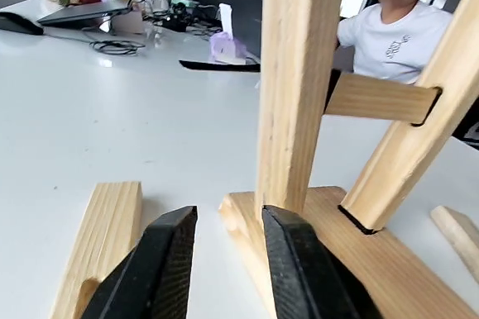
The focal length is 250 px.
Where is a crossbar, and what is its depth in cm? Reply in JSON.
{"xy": [380, 97], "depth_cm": 15.6}
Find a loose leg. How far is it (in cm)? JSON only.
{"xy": [98, 254], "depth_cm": 15.2}
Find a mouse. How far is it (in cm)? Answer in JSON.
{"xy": [11, 21], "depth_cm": 53.3}
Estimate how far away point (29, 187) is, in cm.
20.6
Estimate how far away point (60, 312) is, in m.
0.123
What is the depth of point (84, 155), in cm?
25.3
